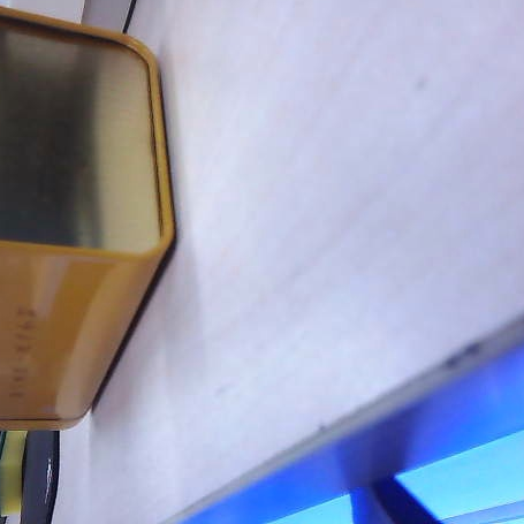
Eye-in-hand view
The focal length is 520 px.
Estimate the straight-line distance from the gripper tips to the yellow-orange box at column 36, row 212. (Unit: mm) Answer: 56 millimetres
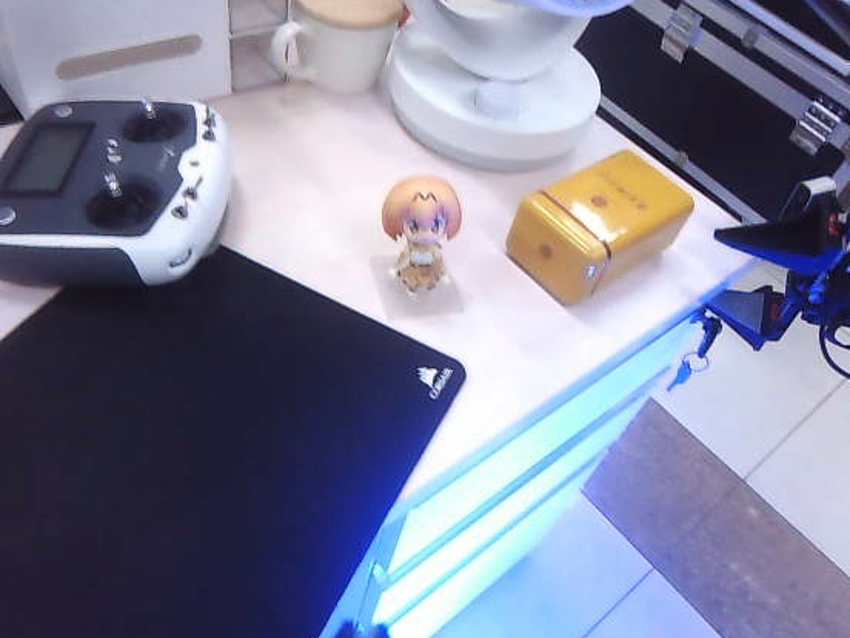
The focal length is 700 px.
Estimate the straight-line distance from the gripper tips to the small figurine at column 422, row 235. (Unit: mm) Answer: 406 millimetres
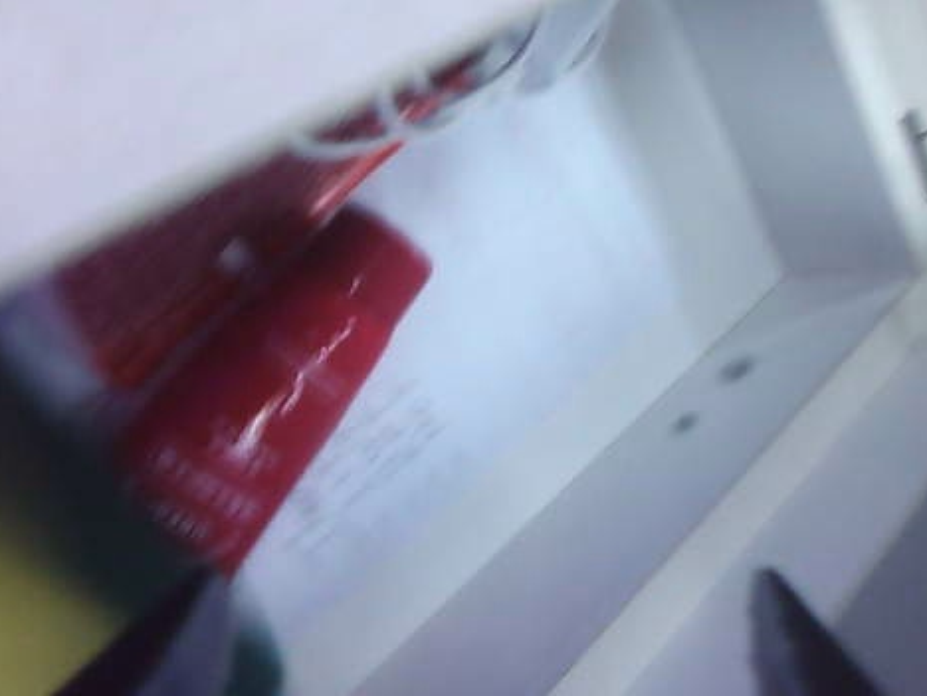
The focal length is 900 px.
Estimate the straight-line distance from the gripper tips to the red tube. (Unit: mm) Answer: 146 millimetres
